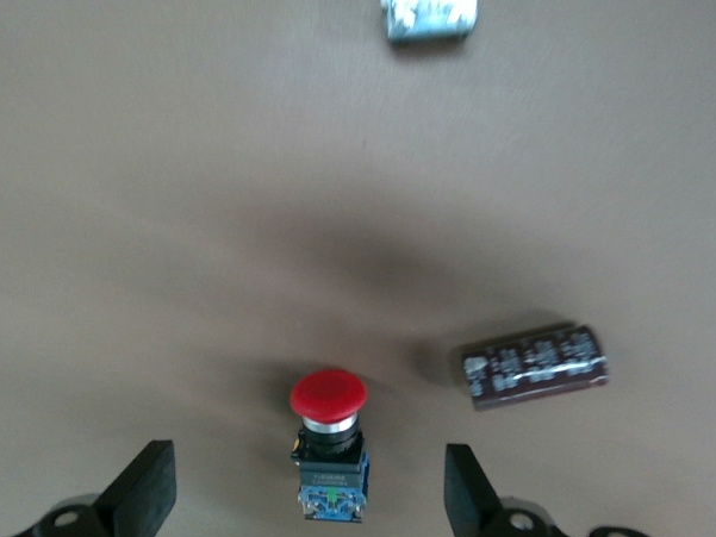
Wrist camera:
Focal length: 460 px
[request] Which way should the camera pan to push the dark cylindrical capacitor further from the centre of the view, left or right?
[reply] Left
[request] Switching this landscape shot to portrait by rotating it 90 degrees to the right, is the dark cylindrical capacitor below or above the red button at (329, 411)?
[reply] Below
